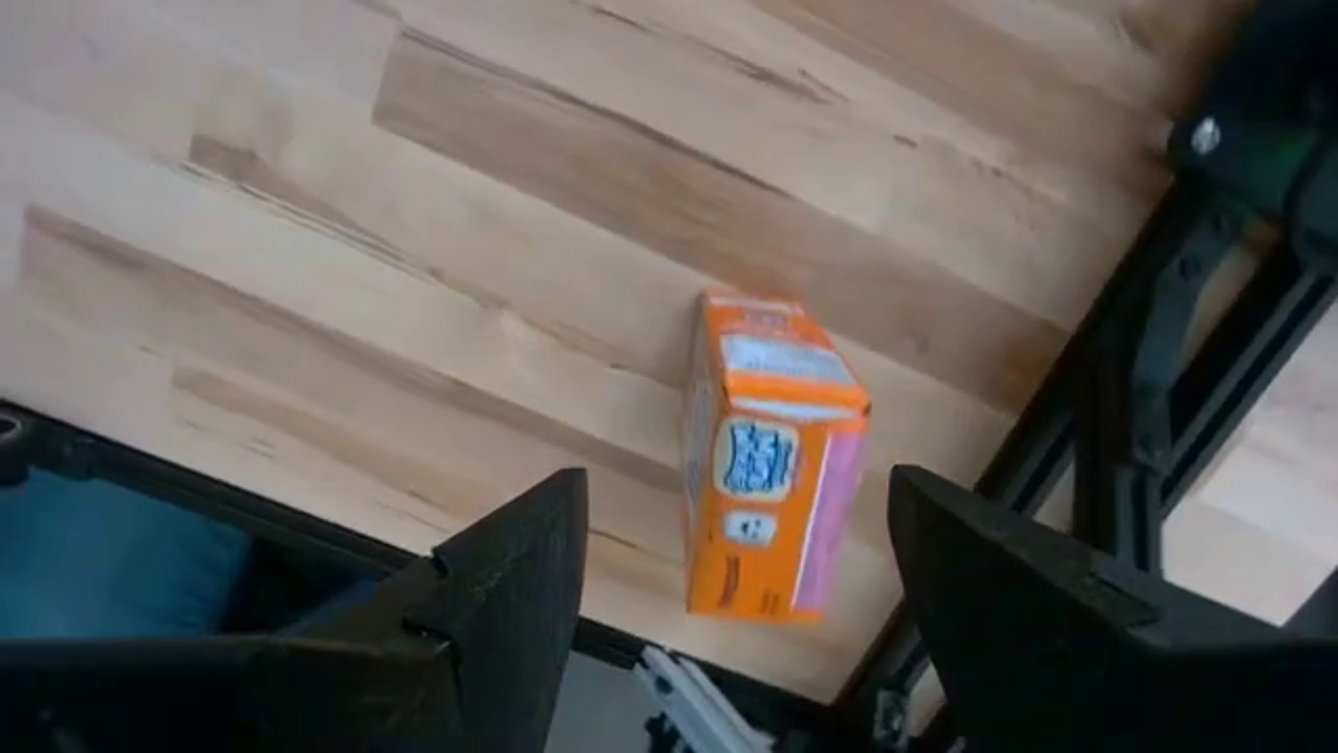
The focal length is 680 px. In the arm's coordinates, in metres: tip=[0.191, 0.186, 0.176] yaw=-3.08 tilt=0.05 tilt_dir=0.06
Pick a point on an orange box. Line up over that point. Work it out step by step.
Orange box: at (778, 398)
Going straight down, the gripper lands at: (728, 263)
Error right in the image ≈ 0.011 m
Error up in the image ≈ -0.011 m
Image right, in the arm's axes = (cos(yaw), sin(yaw)) = (cos(-3.08), sin(-3.08)) = (-0.998, -0.062)
Image up, in the arm's axes = (-sin(yaw), cos(yaw)) = (0.062, -0.998)
Move = error right × image right + error up × image up = 0.011 × (-0.998, -0.062) + (-0.011) × (0.062, -0.998) = (-0.012, 0.010) m
New position = tip + move = (0.191, 0.186) + (-0.012, 0.010) = (0.179, 0.196) m
Distance to move = √((-0.012)² + 0.010²) = 0.016 m
Lined up before the move (within 0.02 m)? 0.016 < 0.02, so yes
